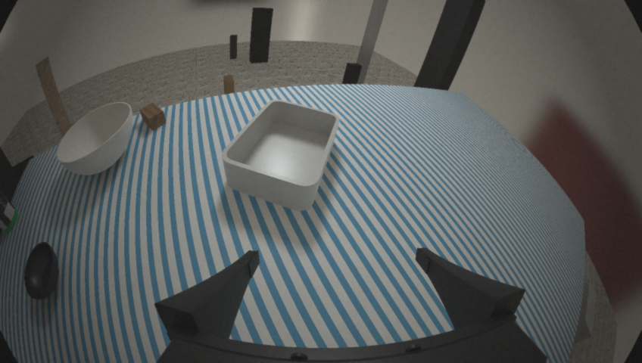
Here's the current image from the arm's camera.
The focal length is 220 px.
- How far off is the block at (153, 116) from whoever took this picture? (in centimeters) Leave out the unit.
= 35.8
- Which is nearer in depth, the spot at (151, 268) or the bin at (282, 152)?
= spot at (151, 268)
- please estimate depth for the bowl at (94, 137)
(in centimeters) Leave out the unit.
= 29.4
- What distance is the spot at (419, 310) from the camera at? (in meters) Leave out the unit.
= 0.238
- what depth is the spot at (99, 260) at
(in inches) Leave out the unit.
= 7.2
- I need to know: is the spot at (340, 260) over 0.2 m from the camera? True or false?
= true
